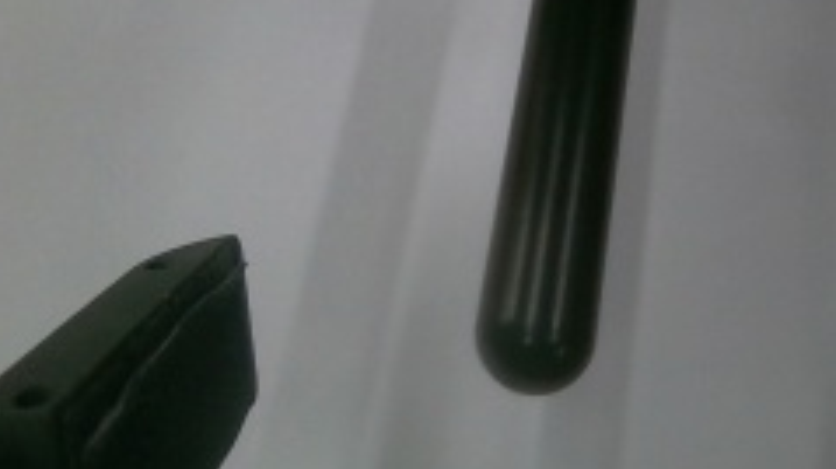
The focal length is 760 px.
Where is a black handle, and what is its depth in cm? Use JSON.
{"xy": [547, 239], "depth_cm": 9.8}
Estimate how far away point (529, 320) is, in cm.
9.5
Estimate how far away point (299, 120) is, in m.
0.177
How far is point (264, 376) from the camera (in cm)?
16.0
